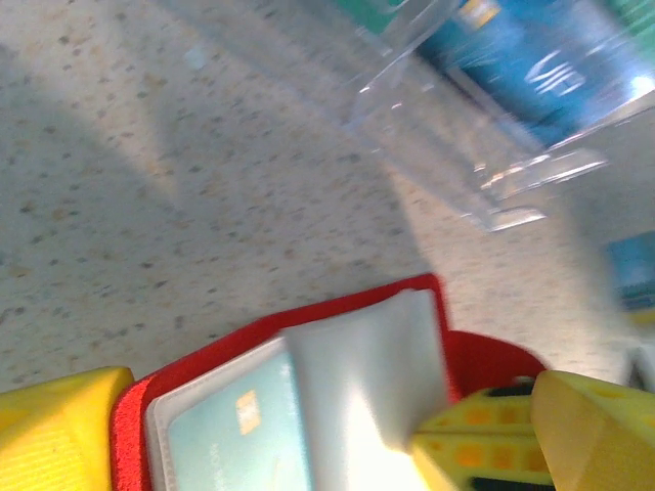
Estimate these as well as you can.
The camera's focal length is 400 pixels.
Q1. Of the card holder at pixel (491, 358) and the surface at (60, 151), is the latter farther from the camera?
A1. No.

Q2. is the teal card at pixel (230, 441) nearer to camera compared to the credit cards at pixel (553, 72)
A2. Yes.

Q3. Measure the straight-line distance from the credit cards at pixel (553, 72) to the surface at (406, 258).
A3. 97mm.

Q4. At what distance from the camera does the surface at (406, 258) appear?
A4. 185mm.

